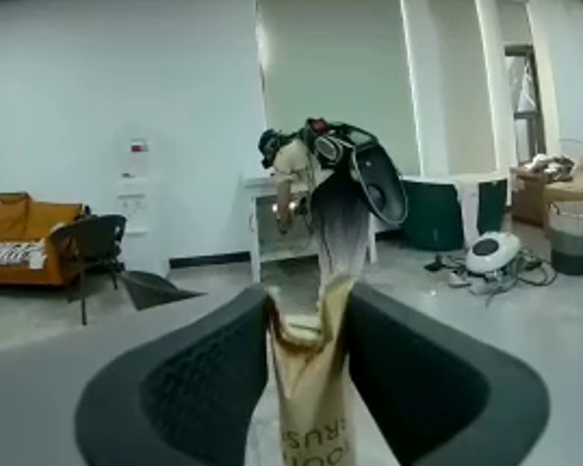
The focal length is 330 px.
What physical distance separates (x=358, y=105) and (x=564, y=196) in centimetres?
195.0

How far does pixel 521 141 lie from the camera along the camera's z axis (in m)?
3.355

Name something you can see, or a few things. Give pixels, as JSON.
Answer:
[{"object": "toothbrush", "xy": [317, 451]}]

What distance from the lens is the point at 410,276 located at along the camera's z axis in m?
2.312

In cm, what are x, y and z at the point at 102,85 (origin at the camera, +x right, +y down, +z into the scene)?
(-166.7, -118.3, 241.9)

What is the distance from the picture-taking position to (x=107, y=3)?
2.225 m

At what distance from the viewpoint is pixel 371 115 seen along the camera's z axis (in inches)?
115.99

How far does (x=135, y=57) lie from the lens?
2403mm

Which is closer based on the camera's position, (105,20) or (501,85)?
(105,20)

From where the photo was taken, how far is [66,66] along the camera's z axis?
2316 millimetres

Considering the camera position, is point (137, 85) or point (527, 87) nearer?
point (137, 85)

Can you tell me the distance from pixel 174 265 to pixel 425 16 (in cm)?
347.1

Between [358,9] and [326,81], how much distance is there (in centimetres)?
85.0

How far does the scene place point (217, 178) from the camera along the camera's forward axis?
2780 mm

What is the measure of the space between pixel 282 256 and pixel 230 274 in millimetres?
516

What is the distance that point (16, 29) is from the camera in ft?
7.003

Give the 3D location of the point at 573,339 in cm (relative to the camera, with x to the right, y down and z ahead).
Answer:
(126.8, 58.0, 127.8)
